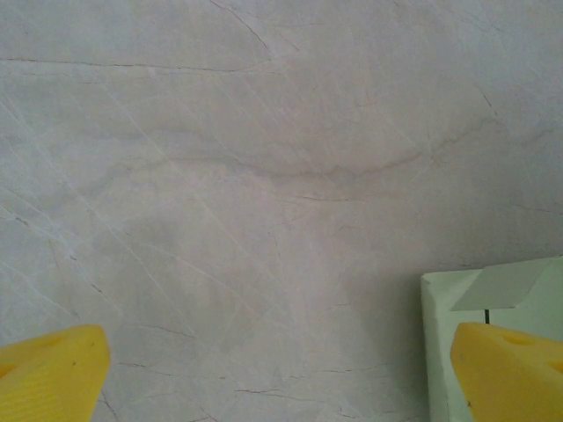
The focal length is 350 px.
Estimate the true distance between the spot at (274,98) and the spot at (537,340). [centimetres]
Straight line: 14.7 centimetres.
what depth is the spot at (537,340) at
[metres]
It's roughly 0.077 metres from the lens.
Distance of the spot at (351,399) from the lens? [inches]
7.1 inches from the camera.
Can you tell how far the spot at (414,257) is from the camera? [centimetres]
It's about 20.3 centimetres away.
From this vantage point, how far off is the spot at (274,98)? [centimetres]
I'd say 17.9 centimetres.
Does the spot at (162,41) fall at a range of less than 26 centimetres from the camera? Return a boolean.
True
